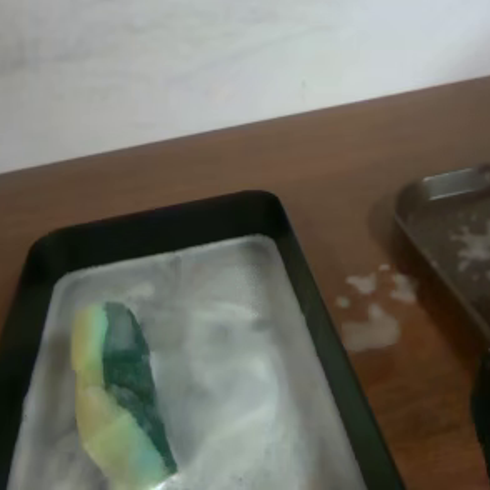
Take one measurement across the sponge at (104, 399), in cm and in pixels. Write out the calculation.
Physical span ≈ 4.0 cm
Edges: (76, 406), (154, 388)
Span in pixels = sqrt((154 - 76)^2 + (406 - 388)^2) = 80 px
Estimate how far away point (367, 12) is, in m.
0.585
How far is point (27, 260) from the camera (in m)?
0.379
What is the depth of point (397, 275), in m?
0.367
